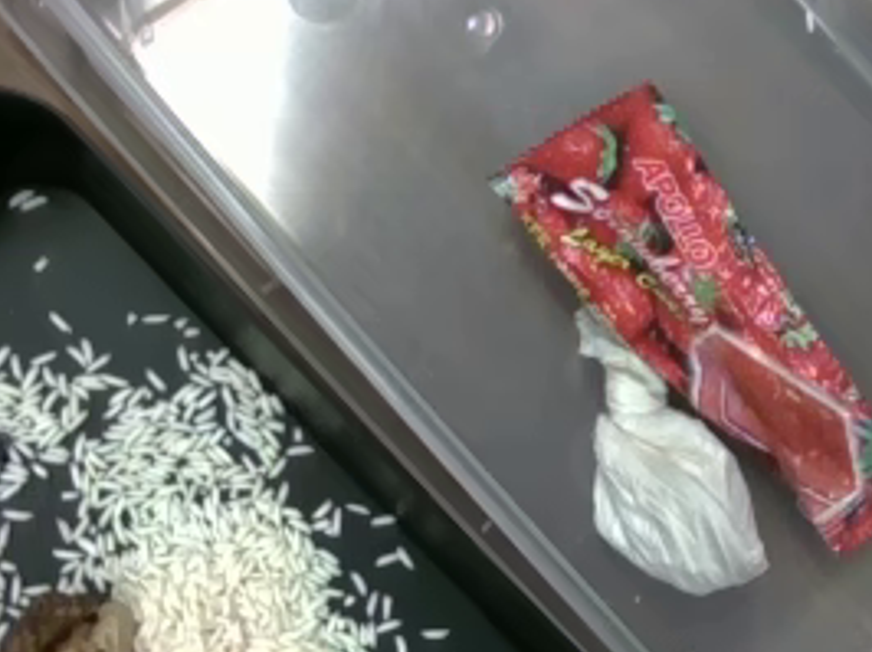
Query: Give me the longest visible dimension of the red wrapper. Tell me briefly.
Result: Maybe 13.4 cm.
